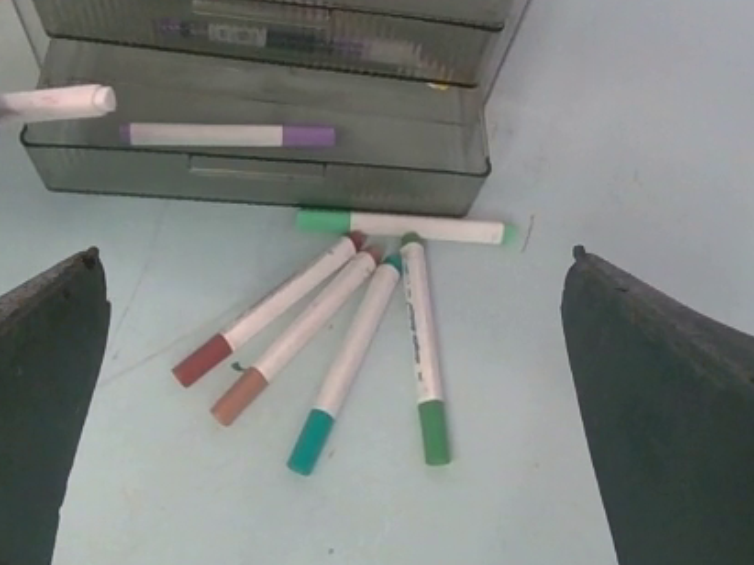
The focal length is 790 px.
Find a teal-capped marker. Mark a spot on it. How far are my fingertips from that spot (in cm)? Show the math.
Where the fingertips would meet: at (333, 268), depth ≈ 14.9 cm
Teal-capped marker: at (386, 274), depth ≈ 42.6 cm
Ahead = object depth - fingertip depth = 42.6 - 14.9 = 27.7 cm
Right of the fingertips ≈ 2.5 cm
Down from the fingertips ≈ 3.5 cm
Straight-line distance = sqrt(ahead^2 + right^2 + down^2) = sqrt(27.7^2 + 2.5^2 + 3.5^2) = 28.0 cm
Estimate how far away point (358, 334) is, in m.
0.411
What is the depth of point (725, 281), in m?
0.450
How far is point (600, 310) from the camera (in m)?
0.127
